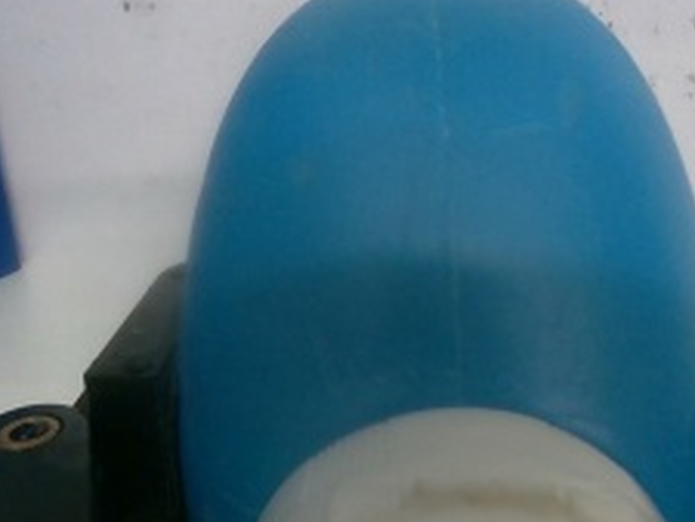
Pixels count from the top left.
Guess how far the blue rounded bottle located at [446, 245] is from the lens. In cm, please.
~7.6cm
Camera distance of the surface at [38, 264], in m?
~0.231m
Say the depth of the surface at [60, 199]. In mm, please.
~225mm
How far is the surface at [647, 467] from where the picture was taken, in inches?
~2.9in
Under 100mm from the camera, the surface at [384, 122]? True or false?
True
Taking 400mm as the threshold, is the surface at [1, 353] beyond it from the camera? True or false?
False
